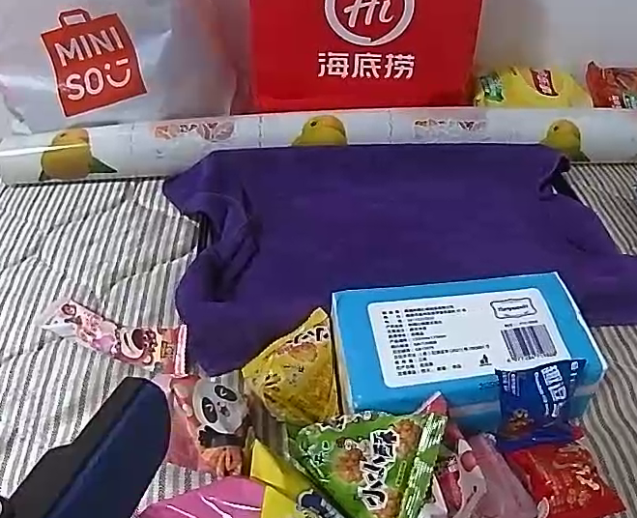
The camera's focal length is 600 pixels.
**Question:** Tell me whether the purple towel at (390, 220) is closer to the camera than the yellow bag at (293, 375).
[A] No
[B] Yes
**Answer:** [A] No

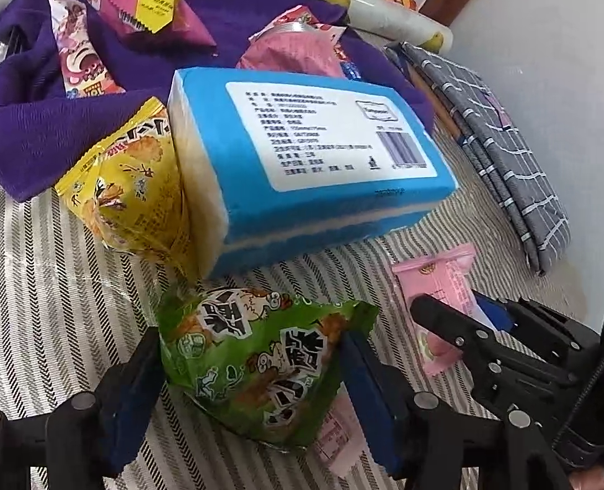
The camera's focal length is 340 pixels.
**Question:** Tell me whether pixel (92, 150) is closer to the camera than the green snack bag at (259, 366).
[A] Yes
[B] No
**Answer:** [B] No

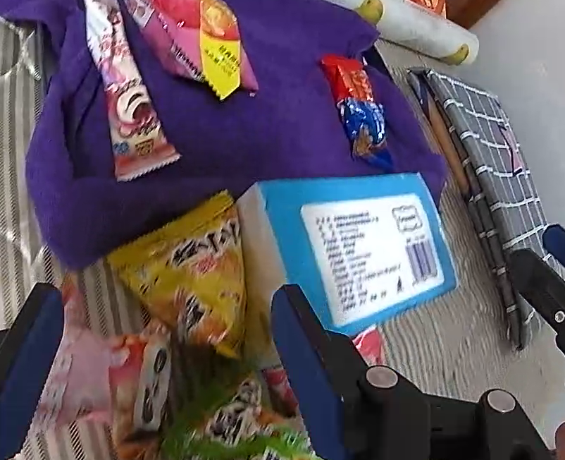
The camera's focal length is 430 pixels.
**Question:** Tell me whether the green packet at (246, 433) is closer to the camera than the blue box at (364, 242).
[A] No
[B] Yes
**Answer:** [B] Yes

